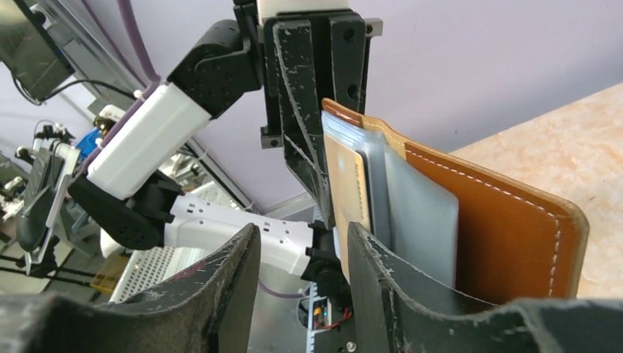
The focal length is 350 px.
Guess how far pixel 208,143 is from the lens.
approximately 76.8cm

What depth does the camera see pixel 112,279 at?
approximately 258.7cm

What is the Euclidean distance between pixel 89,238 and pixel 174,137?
approximately 351.8cm

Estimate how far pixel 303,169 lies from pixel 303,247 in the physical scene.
approximately 25.0cm

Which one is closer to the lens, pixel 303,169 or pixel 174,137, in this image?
pixel 303,169

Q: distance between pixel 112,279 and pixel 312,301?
approximately 254.1cm

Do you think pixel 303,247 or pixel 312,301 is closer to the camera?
pixel 303,247

